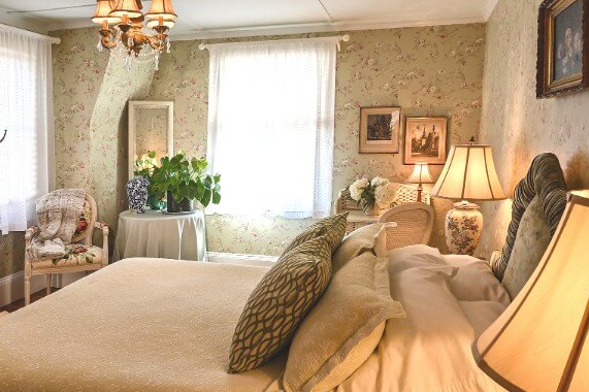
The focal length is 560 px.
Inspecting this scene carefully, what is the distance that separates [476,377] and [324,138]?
378 cm

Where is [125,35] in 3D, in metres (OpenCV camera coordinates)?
(-0.82, -0.78, 2.67)

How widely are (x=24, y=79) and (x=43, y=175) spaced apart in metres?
0.82

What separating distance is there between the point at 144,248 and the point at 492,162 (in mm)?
2872

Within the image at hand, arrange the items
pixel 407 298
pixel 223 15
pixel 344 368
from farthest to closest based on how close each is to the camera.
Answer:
pixel 223 15, pixel 407 298, pixel 344 368

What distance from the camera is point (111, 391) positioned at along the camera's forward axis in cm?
155

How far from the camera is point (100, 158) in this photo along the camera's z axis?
16.8ft

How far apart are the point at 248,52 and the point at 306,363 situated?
4075mm

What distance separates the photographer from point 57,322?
2109mm

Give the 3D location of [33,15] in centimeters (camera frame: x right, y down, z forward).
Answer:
(-216, -149, 454)

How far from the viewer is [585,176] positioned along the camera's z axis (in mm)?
1956

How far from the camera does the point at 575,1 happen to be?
1987 mm

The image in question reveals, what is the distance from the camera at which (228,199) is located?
5362mm

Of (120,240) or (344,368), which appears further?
(120,240)

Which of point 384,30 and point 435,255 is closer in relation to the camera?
point 435,255

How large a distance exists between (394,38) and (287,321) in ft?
12.3

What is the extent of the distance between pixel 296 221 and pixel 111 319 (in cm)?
323

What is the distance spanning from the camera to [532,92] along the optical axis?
9.15ft

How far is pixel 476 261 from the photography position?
255cm

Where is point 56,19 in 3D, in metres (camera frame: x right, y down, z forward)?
(-2.01, -1.49, 4.63)

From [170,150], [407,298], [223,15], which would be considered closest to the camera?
[407,298]

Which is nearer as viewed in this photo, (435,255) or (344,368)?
(344,368)

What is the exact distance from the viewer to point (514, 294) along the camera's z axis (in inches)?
77.9
